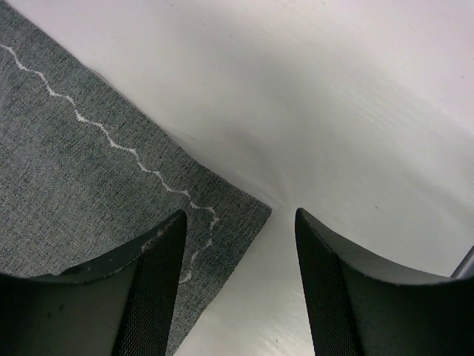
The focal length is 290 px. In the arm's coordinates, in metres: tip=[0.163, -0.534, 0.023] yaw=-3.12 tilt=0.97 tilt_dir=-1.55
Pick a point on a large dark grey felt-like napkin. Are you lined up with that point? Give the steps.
Large dark grey felt-like napkin: at (92, 174)
Spot straight below the gripper: (237, 215)
Error right in the image ≈ -0.080 m
Error up in the image ≈ 0.023 m
Image right, in the arm's axes = (cos(yaw), sin(yaw)) = (cos(-3.12), sin(-3.12)) = (-1.000, -0.022)
Image up, in the arm's axes = (-sin(yaw), cos(yaw)) = (0.022, -1.000)
Move = error right × image right + error up × image up = -0.080 × (-1.000, -0.022) + 0.023 × (0.022, -1.000) = (0.081, -0.021) m
Target = tip + move = (0.163, -0.534) + (0.081, -0.021) = (0.244, -0.555) m
Length of the move = √(0.081² + (-0.021)²) = 0.084 m
Lined up (within 0.02 m)? 0.084 ≥ 0.02, so no
